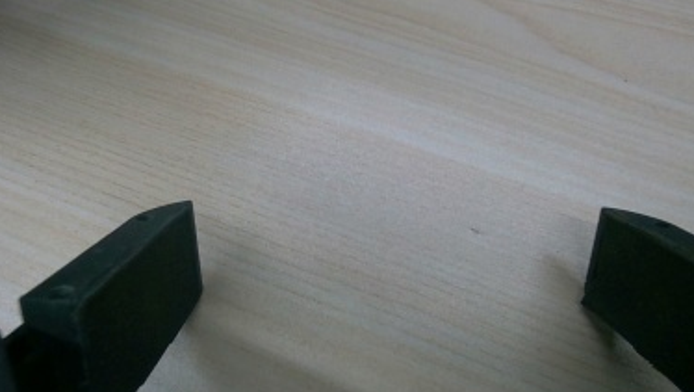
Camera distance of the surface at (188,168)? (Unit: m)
0.150m.
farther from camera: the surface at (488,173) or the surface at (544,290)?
The surface at (488,173).
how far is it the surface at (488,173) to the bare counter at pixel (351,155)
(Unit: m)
0.051m.
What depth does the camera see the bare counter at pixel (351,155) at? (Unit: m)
0.152m.
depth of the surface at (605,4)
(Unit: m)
0.191m.
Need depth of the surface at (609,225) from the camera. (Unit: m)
0.089m.
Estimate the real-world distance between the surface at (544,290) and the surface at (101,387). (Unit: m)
0.120m.
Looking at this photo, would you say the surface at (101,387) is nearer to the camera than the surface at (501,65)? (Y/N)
Y.
